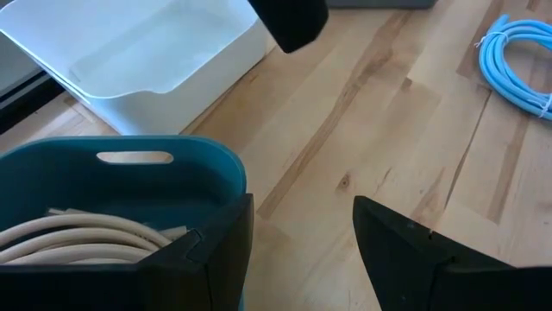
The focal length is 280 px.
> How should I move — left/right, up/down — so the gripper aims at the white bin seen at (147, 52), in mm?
153 to the left, then 62 up
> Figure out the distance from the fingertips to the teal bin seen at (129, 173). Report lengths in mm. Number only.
142
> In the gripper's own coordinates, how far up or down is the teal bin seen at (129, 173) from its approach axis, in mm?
20 down
